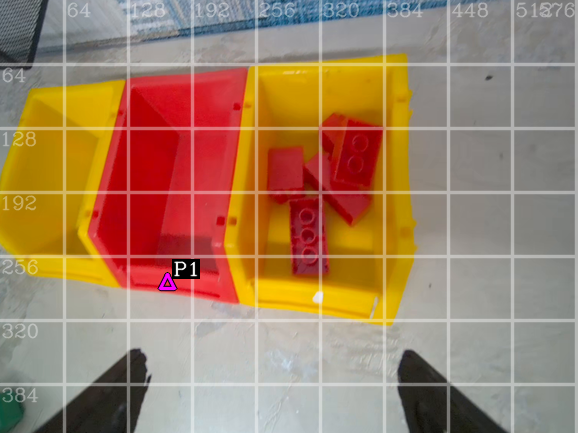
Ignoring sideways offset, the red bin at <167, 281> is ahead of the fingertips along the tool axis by 12.3 centimetres.
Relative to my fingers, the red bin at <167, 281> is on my left.
